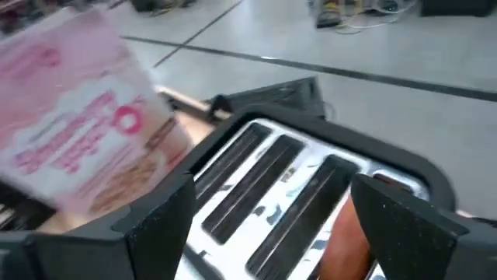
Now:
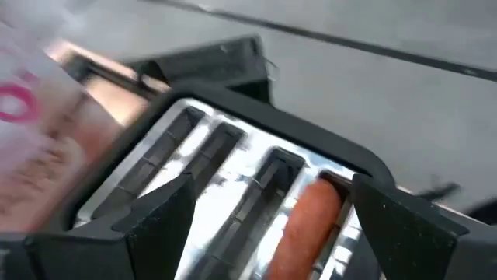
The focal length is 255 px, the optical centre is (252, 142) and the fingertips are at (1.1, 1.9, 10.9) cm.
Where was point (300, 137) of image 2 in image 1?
[355, 146]
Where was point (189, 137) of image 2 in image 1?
[255, 148]
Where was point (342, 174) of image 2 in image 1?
[398, 179]
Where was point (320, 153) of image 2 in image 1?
[376, 160]
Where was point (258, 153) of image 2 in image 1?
[316, 161]
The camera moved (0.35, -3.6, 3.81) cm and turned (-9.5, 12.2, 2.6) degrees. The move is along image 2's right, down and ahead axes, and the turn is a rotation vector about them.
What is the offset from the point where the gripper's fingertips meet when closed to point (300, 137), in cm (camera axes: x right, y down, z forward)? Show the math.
Match in image 1: (355, 146)
Lens distortion: small
Corrected for the turn = (355, 146) rotated by (9.5, -12.2, -2.6) degrees = (296, 101)
Parallax in y = 101 - 137 = -36 px
Pixels from centre = 101 - 142 = -41 px
Depth = (focal length * move down - pixels from centre * move ahead) / parallax = (255 * (-3.6) - (-41) * 3.81) / (-36) = (-918 - (-156.21)) / (-36) = -761.79 / (-36) = 21.2 cm
Right of the camera = (x - centre x) * depth / focal length = (300 - 252) * 21.2 / 255 = 4.0 cm
Down from the camera = (y - centre y) * depth / focal length = (137 - 142) * 21.2 / 255 = -0.4 cm
Offset = (right, down, depth) - fingertips = (4.0, -0.4, 21.2) - (1.1, 1.9, 10.9) = (2.9, -2.3, 10.3) cm
Would the fingertips close on that exact spot? no
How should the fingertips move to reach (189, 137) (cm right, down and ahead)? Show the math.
Match in image 1: (255, 148)
Lens distortion: small
Corrected for the turn = (255, 148) rotated by (9.5, -12.2, -2.6) degrees = (199, 106)
Parallax in y = 106 - 137 = -31 px
Pixels from centre = 106 - 142 = -36 px
Depth = (focal length * move down - pixels from centre * move ahead) / parallax = (255 * (-3.6) - (-36) * 3.81) / (-31) = (-918 - (-137.16)) / (-31) = -780.84 / (-31) = 25.2 cm
Right of the camera = (x - centre x) * depth / focal length = (189 - 252) * 25.2 / 255 = -6.2 cm
Down from the camera = (y - centre y) * depth / focal length = (137 - 142) * 25.2 / 255 = -0.5 cm
Offset = (right, down, depth) - fingertips = (-6.2, -0.5, 25.2) - (1.1, 1.9, 10.9) = (-7.3, -2.4, 14.3) cm
Would the fingertips close on that exact spot? no
